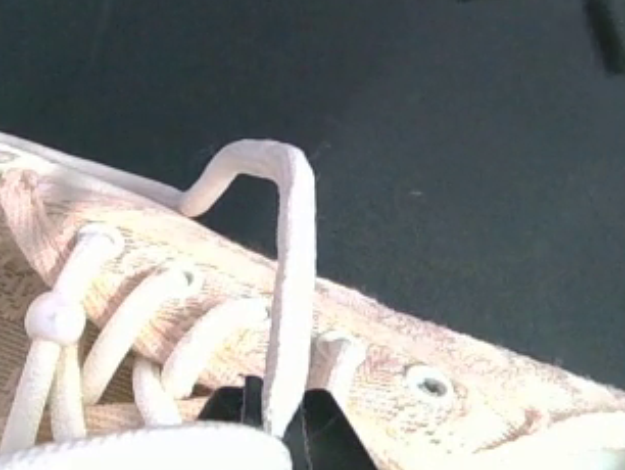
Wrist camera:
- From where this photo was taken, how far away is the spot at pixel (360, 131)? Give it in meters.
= 0.249
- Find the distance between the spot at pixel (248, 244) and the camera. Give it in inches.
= 8.5
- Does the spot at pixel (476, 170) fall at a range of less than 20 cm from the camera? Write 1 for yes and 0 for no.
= 0
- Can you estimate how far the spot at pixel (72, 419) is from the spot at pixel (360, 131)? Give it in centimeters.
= 14.7
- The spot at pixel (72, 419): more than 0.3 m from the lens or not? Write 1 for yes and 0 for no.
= 0
